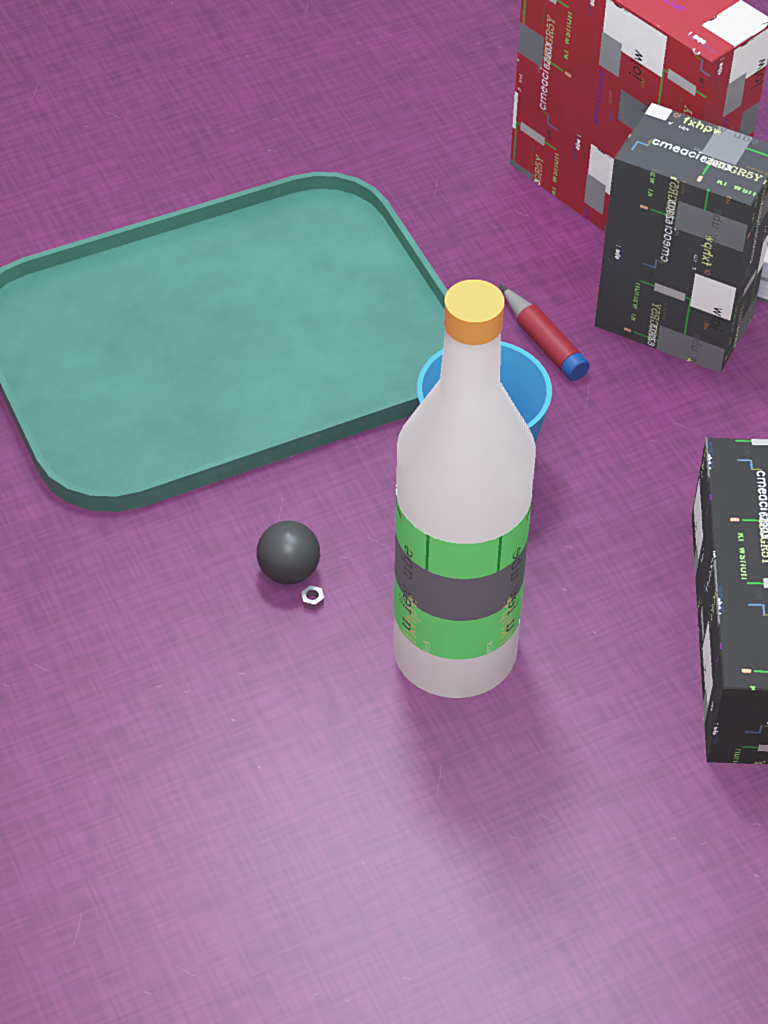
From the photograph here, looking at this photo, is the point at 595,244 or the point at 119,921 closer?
the point at 119,921

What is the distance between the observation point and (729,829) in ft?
4.221

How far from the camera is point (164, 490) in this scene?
143.1 centimetres

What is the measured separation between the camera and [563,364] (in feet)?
4.913

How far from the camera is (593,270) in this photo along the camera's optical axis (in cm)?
157.2

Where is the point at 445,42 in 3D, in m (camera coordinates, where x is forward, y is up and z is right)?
(1.728, 0.364, 0.048)

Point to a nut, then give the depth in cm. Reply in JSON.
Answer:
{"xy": [315, 593], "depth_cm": 138.7}

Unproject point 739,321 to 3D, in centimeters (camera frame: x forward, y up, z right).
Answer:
(150.3, 12.8, 24.0)

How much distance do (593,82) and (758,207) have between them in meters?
0.168

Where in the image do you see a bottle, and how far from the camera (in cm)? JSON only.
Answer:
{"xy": [462, 511], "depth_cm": 120.4}

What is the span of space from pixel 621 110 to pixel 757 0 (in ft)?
1.050

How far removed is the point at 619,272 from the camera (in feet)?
4.883

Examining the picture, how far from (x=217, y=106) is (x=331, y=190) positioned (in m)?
0.129

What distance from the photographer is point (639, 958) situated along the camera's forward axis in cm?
123.4

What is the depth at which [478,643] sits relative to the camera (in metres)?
1.302

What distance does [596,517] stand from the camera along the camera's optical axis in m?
1.431

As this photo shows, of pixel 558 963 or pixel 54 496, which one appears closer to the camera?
pixel 558 963

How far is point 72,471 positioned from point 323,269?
245mm

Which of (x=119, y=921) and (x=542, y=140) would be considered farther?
(x=542, y=140)
